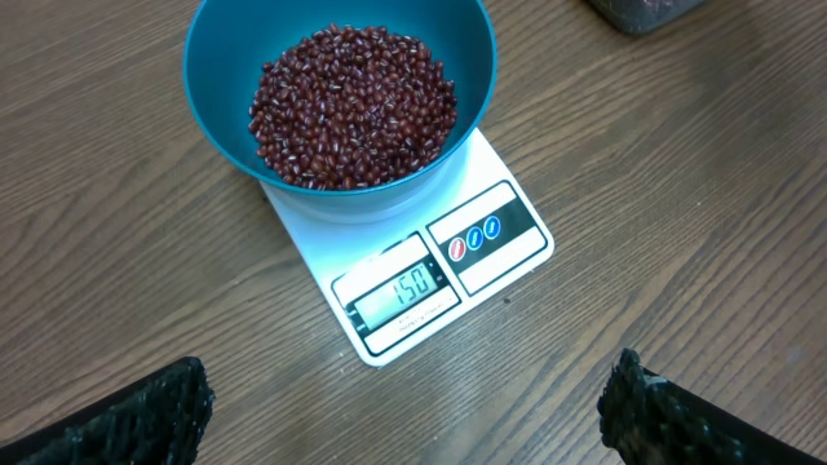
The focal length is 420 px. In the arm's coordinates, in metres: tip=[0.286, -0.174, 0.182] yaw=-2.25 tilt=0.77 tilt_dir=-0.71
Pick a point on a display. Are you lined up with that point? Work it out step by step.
Display: pixel (412, 284)
Where the gripper would land, going straight down: (403, 374)
Gap right in the image ≈ 0.005 m
Gap up in the image ≈ 0.056 m
Image right, in the arm's axes = (cos(yaw), sin(yaw)) = (cos(-2.25), sin(-2.25)) = (-0.628, -0.778)
Image up, in the arm's axes = (-sin(yaw), cos(yaw)) = (0.778, -0.628)
Move = gap right * image right + gap up * image up = 0.005 * (-0.628, -0.778) + 0.056 * (0.778, -0.628) = (0.040, -0.039) m
Target = tip + move = (0.286, -0.174) + (0.040, -0.039) = (0.326, -0.213) m
Length of the move = sqrt(0.040^2 + (-0.039)^2) = 0.056 m
Lined up (within 0.02 m)? 0.056 >= 0.02, so no
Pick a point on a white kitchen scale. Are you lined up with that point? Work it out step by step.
White kitchen scale: pixel (498, 239)
Where the gripper would land, going straight down: (403, 374)
Gap right in the image ≈ 0.063 m
Gap up in the image ≈ 0.088 m
Image right, in the arm's axes = (cos(yaw), sin(yaw)) = (cos(-2.25), sin(-2.25)) = (-0.628, -0.778)
Image up, in the arm's axes = (-sin(yaw), cos(yaw)) = (0.778, -0.628)
Move = gap right * image right + gap up * image up = 0.063 * (-0.628, -0.778) + 0.088 * (0.778, -0.628) = (0.029, -0.104) m
Target = tip + move = (0.286, -0.174) + (0.029, -0.104) = (0.315, -0.278) m
Length of the move = sqrt(0.029^2 + (-0.104)^2) = 0.108 m
Lined up (within 0.02 m)? 0.108 >= 0.02, so no
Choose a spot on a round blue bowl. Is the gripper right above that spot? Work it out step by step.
Round blue bowl: pixel (221, 78)
Where the gripper would land, going straight down: (403, 374)
Gap right in the image ≈ -0.112 m
Gap up in the image ≈ 0.166 m
Image right, in the arm's axes = (cos(yaw), sin(yaw)) = (cos(-2.25), sin(-2.25)) = (-0.628, -0.778)
Image up, in the arm's axes = (-sin(yaw), cos(yaw)) = (0.778, -0.628)
Move = gap right * image right + gap up * image up = -0.112 * (-0.628, -0.778) + 0.166 * (0.778, -0.628) = (0.199, -0.017) m
Target = tip + move = (0.286, -0.174) + (0.199, -0.017) = (0.485, -0.191) m
Length of the move = sqrt(0.199^2 + (-0.017)^2) = 0.200 m
Lined up (within 0.02 m)? 0.200 >= 0.02, so no
